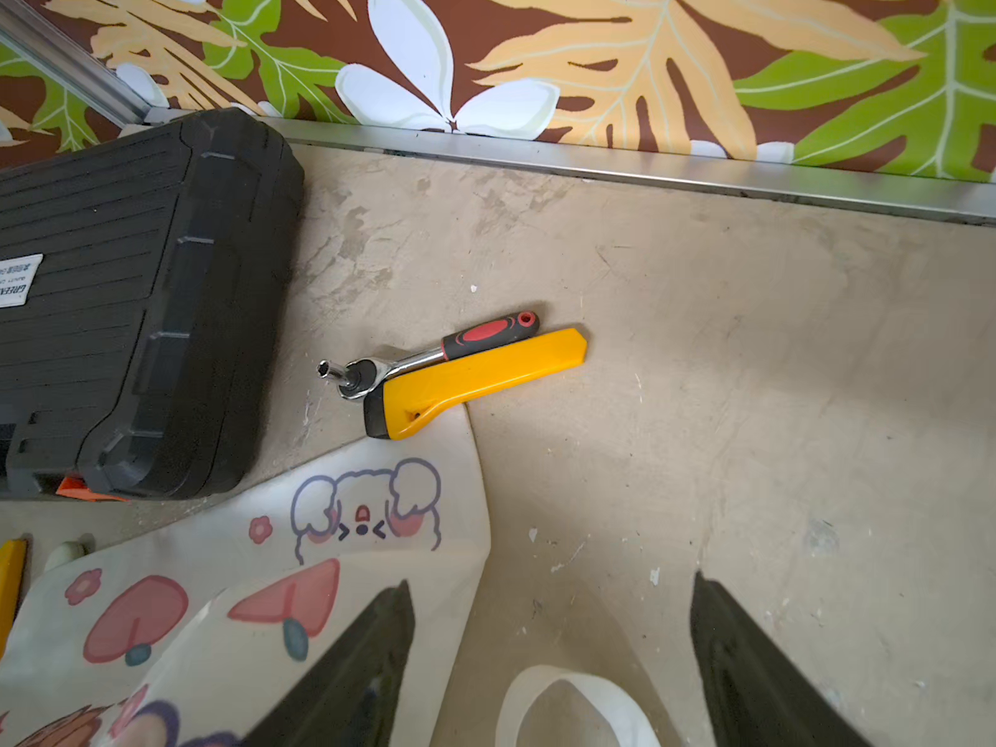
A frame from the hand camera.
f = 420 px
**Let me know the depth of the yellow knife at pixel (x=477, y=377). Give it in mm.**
The yellow knife at pixel (x=477, y=377) sits about 272 millimeters away.

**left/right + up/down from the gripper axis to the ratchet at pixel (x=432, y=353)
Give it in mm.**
The in-plane displacement from the gripper axis to the ratchet at pixel (x=432, y=353) amounts to 82 millimeters left and 30 millimeters down.

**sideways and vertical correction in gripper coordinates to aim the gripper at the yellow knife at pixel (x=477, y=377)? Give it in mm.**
Aligning the claw with the yellow knife at pixel (x=477, y=377) in the gripper's frame takes 47 millimeters left and 36 millimeters down.

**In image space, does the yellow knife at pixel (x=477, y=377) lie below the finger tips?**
No.

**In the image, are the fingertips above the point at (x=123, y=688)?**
Yes.

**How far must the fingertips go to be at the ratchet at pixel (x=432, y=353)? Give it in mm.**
Distance is 218 millimeters.

